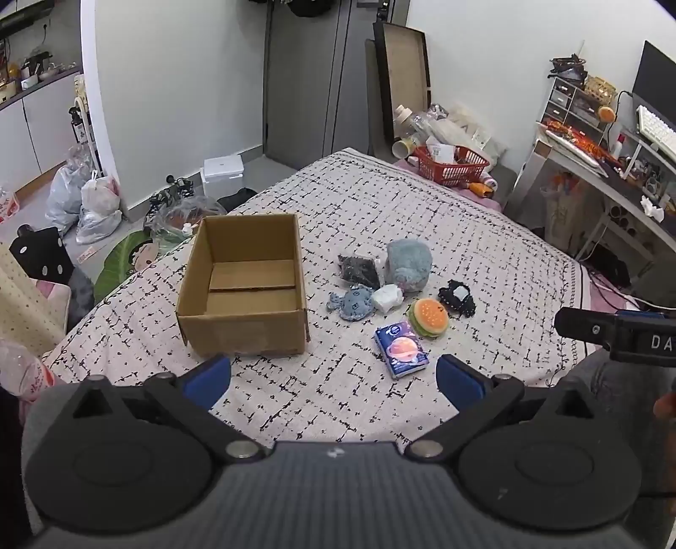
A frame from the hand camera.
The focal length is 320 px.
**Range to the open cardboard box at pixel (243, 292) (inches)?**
18.8 in

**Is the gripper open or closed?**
The gripper is open, with its two jaws spread wide apart.

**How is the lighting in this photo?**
The room is brightly and fairly evenly lit, so most things are easy to see.

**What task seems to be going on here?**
Probably packing small items into a box

